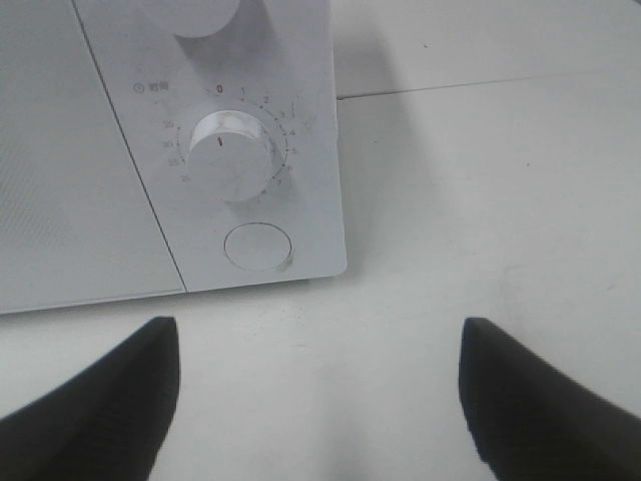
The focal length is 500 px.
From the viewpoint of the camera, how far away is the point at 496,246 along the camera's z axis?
31.2cm

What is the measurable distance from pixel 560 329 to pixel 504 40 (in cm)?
39.9

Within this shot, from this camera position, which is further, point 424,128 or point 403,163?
point 424,128

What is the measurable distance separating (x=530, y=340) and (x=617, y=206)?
0.133m

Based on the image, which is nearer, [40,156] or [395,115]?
[40,156]

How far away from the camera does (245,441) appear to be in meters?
0.233

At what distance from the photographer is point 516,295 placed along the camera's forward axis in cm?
28.0

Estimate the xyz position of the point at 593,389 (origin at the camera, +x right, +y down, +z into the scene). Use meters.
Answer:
(0.125, 0.077, 0.232)

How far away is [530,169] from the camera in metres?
0.369

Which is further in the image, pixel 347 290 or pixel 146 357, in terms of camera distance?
pixel 347 290

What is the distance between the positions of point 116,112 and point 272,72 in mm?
69

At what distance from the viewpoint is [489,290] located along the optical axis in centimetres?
28.5

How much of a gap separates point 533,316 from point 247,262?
0.509 feet

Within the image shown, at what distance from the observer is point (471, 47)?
55.0 cm

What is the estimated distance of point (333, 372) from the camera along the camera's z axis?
255 mm

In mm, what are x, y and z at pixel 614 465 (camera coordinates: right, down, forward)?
(38, 31, 65)

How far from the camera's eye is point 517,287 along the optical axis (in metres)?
0.284

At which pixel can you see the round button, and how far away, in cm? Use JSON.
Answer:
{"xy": [258, 248], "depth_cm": 26.5}
